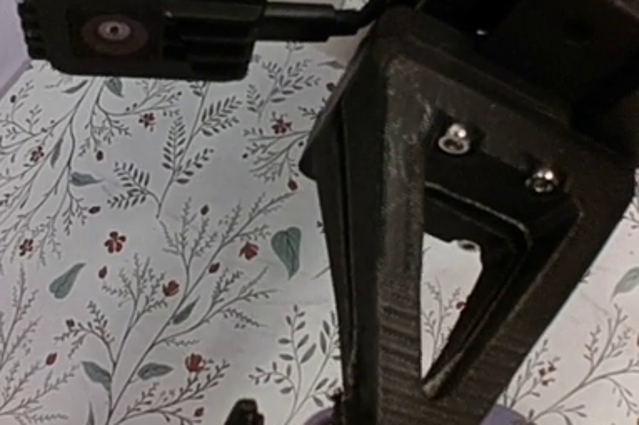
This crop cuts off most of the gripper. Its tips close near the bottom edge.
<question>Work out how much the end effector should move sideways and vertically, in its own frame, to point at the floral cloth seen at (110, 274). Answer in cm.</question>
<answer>Move the gripper 12.6 cm left and 15.4 cm down.</answer>
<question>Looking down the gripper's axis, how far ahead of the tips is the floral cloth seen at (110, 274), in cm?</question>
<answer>22.2 cm more.</answer>
